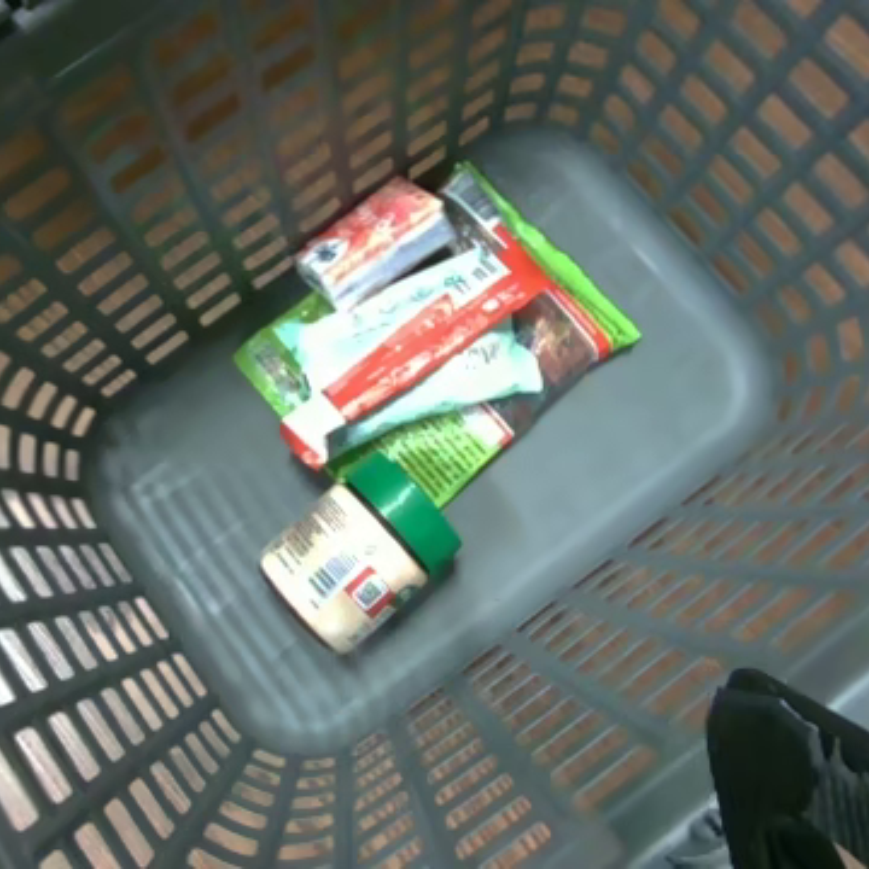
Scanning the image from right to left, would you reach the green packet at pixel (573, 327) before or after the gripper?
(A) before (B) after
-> A
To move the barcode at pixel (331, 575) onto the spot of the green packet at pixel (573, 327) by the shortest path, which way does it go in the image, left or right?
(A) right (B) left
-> A
